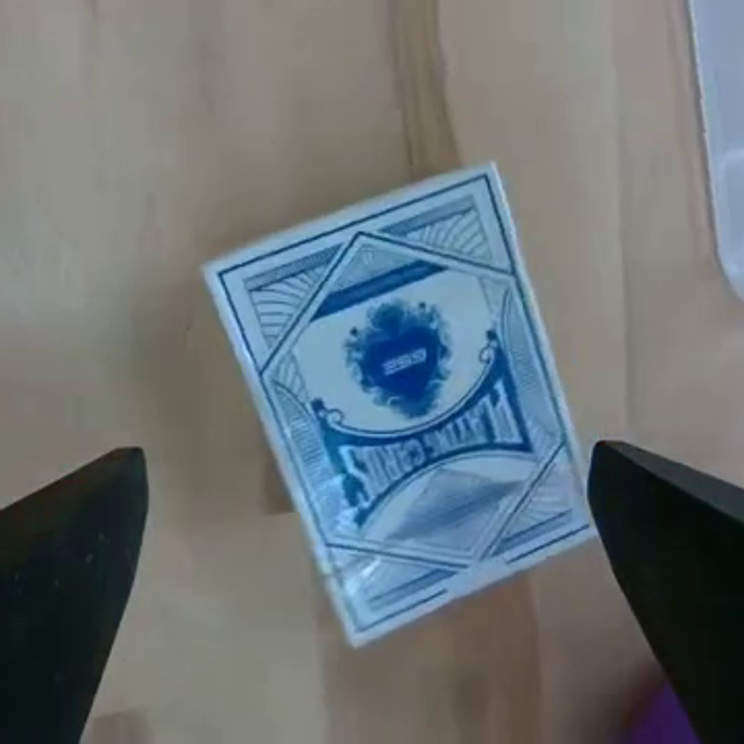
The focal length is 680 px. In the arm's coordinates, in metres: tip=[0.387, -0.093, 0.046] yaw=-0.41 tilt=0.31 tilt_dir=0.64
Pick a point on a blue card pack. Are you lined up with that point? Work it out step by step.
Blue card pack: pixel (401, 406)
Where the gripper would land: (344, 439)
Gap right in the image ≈ 0.012 m
Gap up in the image ≈ 0.006 m
Image right, in the arm's axes = (cos(yaw), sin(yaw)) = (cos(-0.41), sin(-0.41)) = (0.917, -0.399)
Image up, in the arm's axes = (-sin(yaw), cos(yaw)) = (0.399, 0.917)
Move = gap right · image right + gap up · image up = 0.012 · (0.917, -0.399) + 0.006 · (0.399, 0.917) = (0.013, 0.001) m
Target = tip + move = (0.387, -0.093) + (0.013, 0.001) = (0.400, -0.092) m
Distance to move = √(0.013² + 0.001²) = 0.013 m
Lined up (within 0.02 m)? 0.013 < 0.02, so yes
